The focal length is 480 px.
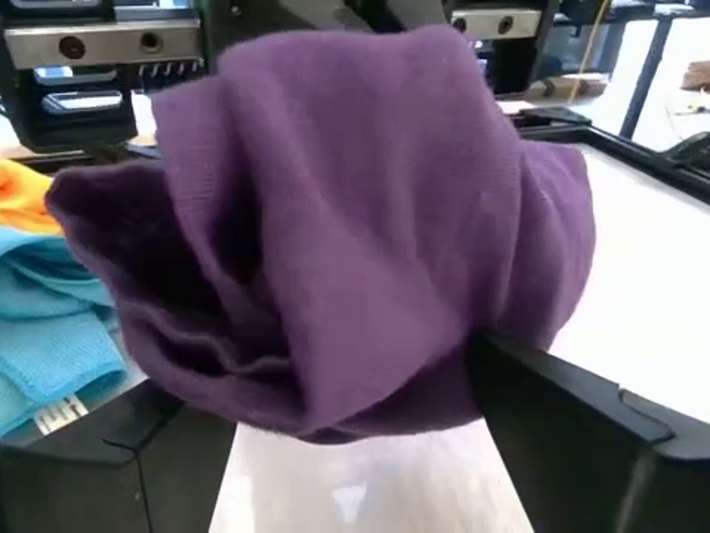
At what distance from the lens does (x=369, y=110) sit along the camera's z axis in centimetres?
7.7

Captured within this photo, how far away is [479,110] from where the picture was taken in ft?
0.273

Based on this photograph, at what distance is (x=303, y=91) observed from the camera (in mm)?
73

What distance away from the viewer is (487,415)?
3.94 inches

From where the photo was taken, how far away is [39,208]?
336mm

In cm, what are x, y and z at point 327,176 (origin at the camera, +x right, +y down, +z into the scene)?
(-0.4, -1.4, 7.6)

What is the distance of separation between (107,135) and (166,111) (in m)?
0.088

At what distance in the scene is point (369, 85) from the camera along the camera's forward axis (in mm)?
76

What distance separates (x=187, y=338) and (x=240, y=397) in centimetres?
1.2

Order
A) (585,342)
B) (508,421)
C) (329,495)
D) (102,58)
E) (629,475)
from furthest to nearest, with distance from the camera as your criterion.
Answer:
(585,342), (329,495), (102,58), (508,421), (629,475)

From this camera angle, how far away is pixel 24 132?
128 mm

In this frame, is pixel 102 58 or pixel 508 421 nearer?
pixel 508 421

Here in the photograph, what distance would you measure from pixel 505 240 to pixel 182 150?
0.191 feet

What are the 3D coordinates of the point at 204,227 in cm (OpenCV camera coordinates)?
(-2.2, -0.6, 6.8)

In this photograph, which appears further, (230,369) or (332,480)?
(332,480)

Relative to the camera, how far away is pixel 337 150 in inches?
2.99

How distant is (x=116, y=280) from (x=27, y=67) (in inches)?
3.56
